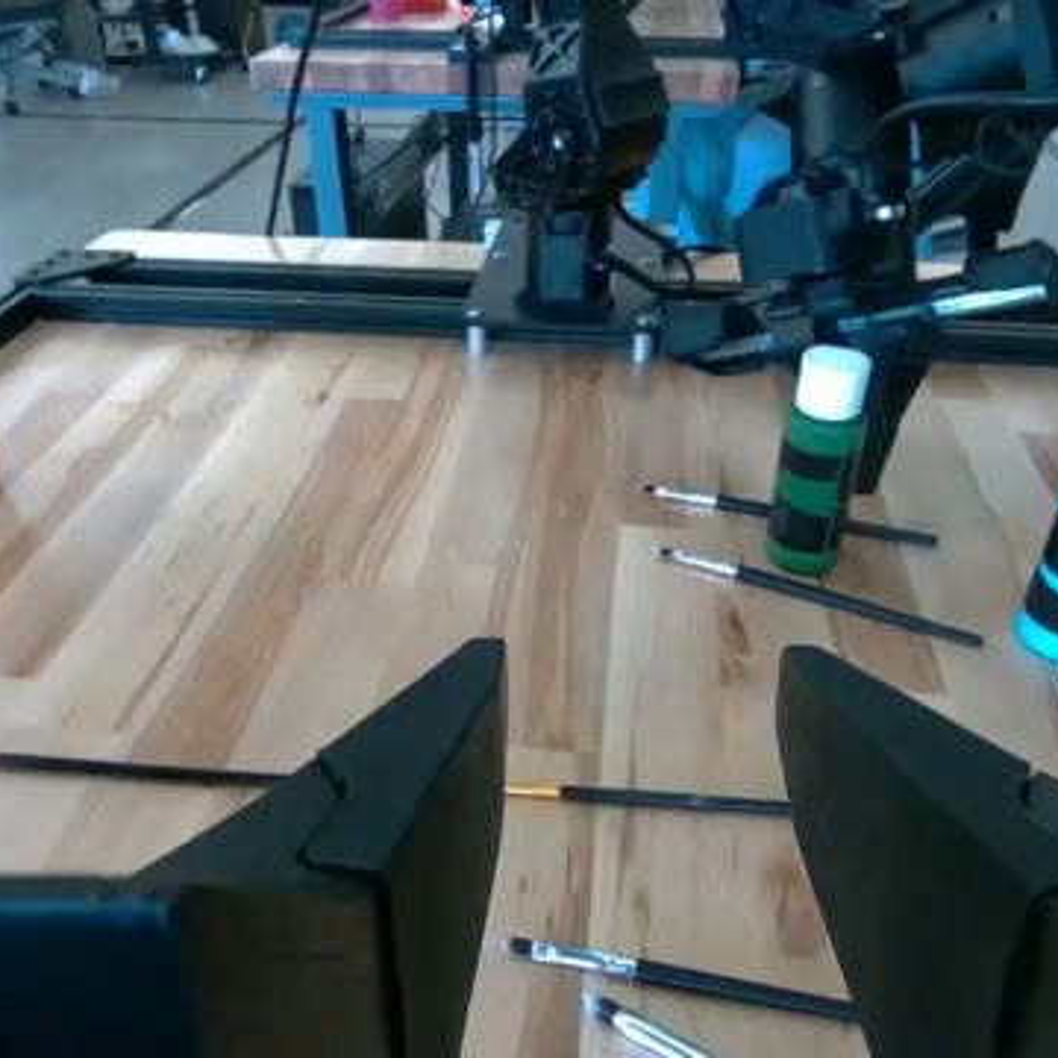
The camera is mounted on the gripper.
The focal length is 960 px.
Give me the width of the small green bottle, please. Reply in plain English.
The width of the small green bottle is 3.1 cm.

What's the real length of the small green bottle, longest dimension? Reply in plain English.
The real-world length of the small green bottle comes to approximately 9.9 cm.

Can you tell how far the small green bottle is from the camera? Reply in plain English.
Relative to the camera, the small green bottle sits at a depth of 39.2 cm.

